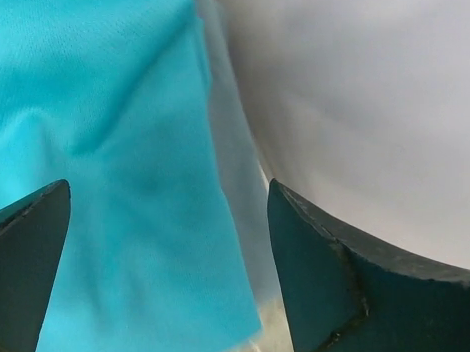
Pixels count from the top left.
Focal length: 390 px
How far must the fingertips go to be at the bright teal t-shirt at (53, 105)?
about 6.3 centimeters

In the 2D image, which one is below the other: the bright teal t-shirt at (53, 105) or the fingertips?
the fingertips

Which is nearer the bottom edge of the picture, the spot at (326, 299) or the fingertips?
the spot at (326, 299)

